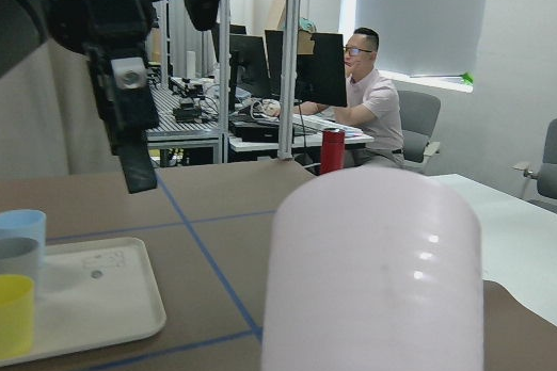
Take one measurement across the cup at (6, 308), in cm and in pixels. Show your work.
True span ≈ 9.8 cm
Endpoints: (6, 274), (6, 358)
Span in pixels = 358 - 274 = 84 px
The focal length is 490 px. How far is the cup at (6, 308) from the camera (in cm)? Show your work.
Depth = focal length · true span / span in pixels = 490 · 9.8 / 84 = 57.2 cm
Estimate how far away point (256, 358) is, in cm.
60.9
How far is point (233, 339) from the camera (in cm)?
64.3
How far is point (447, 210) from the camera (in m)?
0.15
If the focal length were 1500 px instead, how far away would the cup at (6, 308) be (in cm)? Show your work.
Depth = focal length · true span / span in pixels = 1500 · 9.8 / 84 = 175.0 cm
